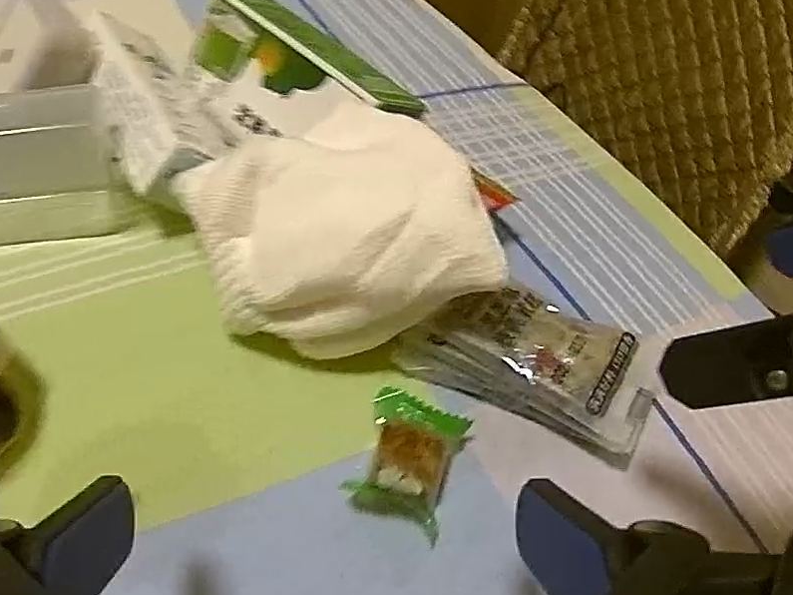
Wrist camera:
The breadth of the soft white knitted glove is about 0.097 metres.
The small candy at (421, 438) is at a depth of 0.229 metres.
Going straight from the small candy at (421, 438) to the soft white knitted glove at (337, 235) covers 0.072 metres.
